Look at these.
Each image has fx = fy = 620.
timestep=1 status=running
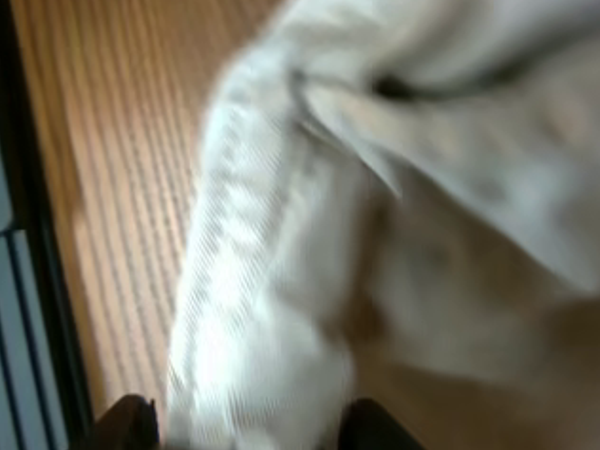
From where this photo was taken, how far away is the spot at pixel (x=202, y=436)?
Approx. 86 mm
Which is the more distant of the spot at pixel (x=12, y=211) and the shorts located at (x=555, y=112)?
The spot at pixel (x=12, y=211)
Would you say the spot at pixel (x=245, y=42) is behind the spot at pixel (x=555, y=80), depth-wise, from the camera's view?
Yes
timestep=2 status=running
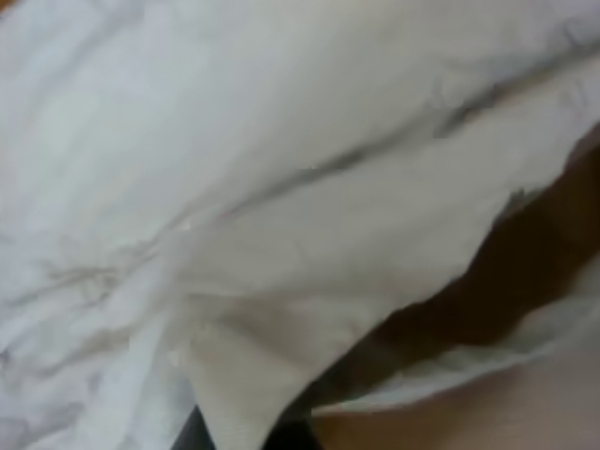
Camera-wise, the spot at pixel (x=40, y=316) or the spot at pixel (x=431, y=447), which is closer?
The spot at pixel (x=431, y=447)
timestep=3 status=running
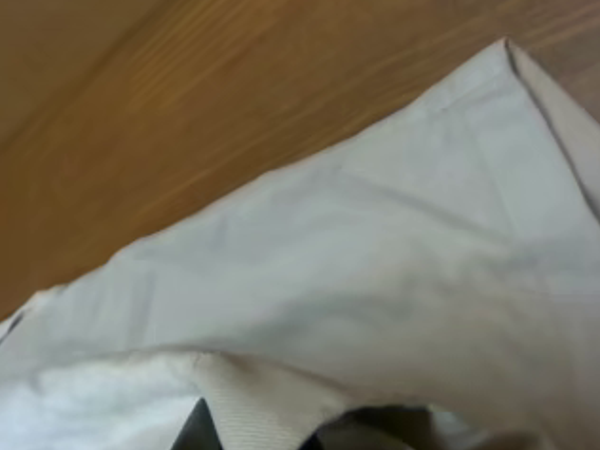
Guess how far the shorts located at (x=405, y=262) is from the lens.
Approx. 270 mm
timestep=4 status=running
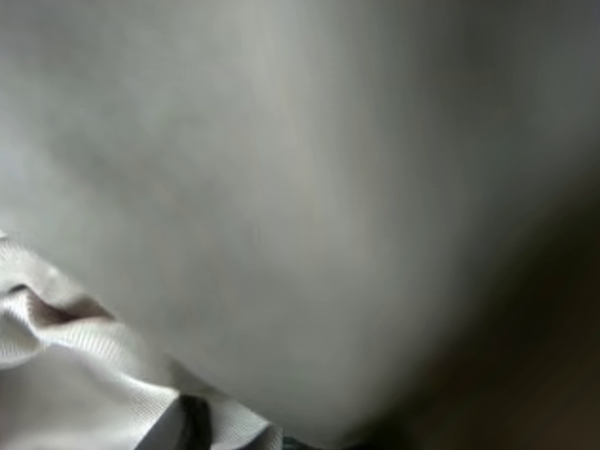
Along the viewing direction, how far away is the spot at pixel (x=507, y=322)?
Approx. 85 mm
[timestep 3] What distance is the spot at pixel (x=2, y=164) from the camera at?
Approx. 525 mm
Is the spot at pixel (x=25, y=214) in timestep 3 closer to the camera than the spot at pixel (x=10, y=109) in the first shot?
No
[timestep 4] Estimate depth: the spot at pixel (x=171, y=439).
Approx. 76 mm
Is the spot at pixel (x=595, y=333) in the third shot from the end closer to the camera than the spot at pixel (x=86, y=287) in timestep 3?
Yes
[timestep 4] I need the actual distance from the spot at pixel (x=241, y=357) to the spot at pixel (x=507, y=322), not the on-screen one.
Approx. 39 mm
